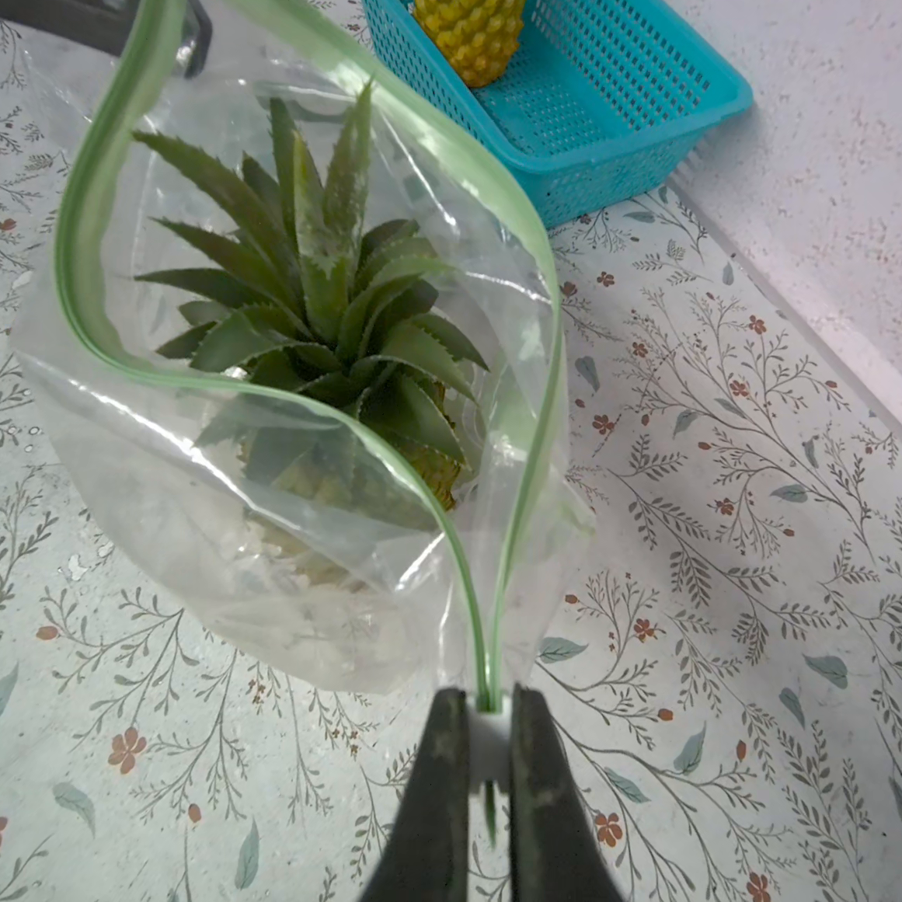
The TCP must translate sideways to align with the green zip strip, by 8.3 centimetres to the left.
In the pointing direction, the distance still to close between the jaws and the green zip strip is 9.7 centimetres.
